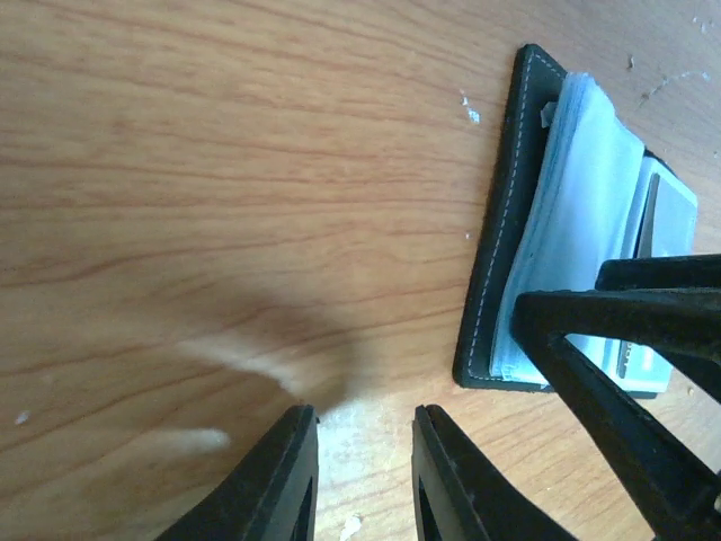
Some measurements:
Q1. Need depth of pixel (623,255) from the camera. Use cm. No need to be exact. Don't use digits.
A1. Seventeen centimetres.

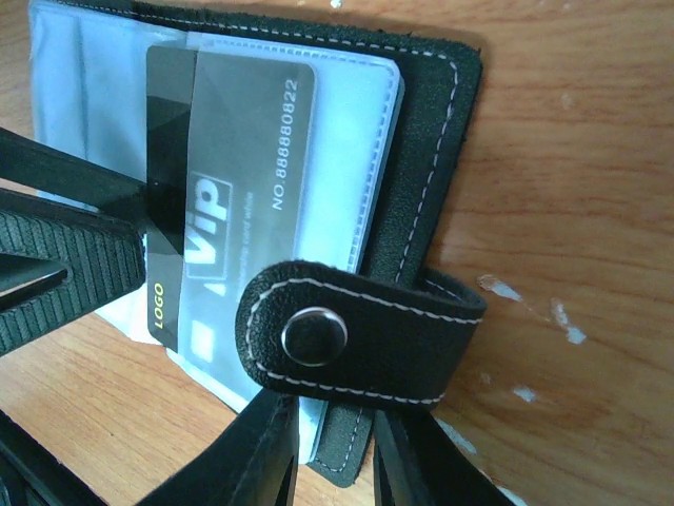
Q2. Need depth of pixel (360,252) from the camera. Use cm. No need to be exact. Don't use digits.
A2. Eight centimetres.

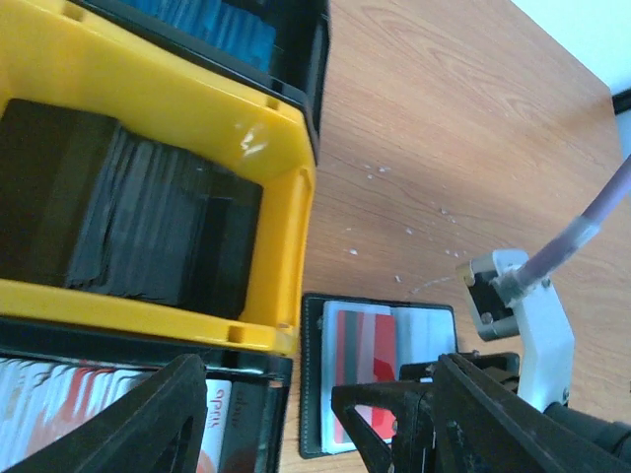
Q3. Need depth of pixel (149,53) from the camera. Use cm. No need to be exact. Don't use digits.
A3. Seventeen centimetres.

